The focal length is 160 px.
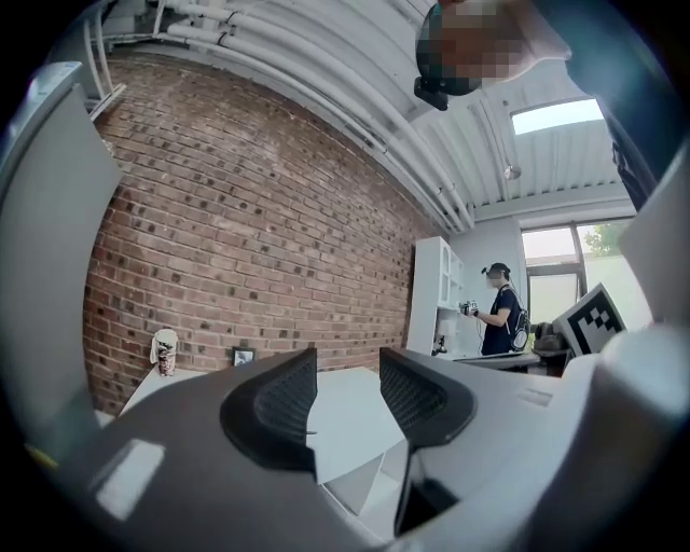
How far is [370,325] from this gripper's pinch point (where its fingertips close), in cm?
112.3

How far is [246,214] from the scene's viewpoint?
0.68m

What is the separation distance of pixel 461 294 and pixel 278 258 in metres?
2.19

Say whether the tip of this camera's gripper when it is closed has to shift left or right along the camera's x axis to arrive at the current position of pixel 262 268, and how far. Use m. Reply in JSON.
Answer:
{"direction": "left", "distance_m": 0.424}

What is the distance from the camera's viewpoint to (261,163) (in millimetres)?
716

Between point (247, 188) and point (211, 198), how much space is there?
7.07 inches

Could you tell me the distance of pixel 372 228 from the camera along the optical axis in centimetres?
122.9

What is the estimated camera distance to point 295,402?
7.2cm

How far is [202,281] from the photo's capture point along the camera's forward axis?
559 millimetres

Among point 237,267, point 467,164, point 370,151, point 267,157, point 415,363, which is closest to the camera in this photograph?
point 415,363

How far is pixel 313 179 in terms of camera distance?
3.008 feet

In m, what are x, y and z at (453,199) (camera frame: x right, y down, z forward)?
(1.195, -0.852, 1.600)

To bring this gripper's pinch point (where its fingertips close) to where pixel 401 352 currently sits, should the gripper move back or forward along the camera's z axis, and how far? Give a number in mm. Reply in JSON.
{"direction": "back", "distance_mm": 21}

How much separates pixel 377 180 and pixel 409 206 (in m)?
0.50

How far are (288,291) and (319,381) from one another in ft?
1.66

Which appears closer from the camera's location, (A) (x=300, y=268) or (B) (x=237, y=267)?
(B) (x=237, y=267)

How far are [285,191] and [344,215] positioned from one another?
1.345 ft

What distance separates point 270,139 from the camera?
2.418 feet

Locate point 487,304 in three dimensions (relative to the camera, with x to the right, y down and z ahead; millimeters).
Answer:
(1890, 418, 1821)

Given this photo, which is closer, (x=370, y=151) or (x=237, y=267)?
(x=237, y=267)

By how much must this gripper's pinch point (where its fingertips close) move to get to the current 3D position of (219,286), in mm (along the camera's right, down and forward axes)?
(-576, 0, 495)

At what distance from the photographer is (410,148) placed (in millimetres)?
1267

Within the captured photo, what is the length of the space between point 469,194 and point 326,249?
2.29m

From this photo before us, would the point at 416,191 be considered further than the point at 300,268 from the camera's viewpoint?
Yes

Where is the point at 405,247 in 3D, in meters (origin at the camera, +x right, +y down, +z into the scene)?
(0.547, -0.257, 1.520)

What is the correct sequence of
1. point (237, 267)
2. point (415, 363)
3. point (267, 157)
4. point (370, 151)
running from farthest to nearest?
point (370, 151), point (267, 157), point (237, 267), point (415, 363)

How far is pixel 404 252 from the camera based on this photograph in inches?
59.11
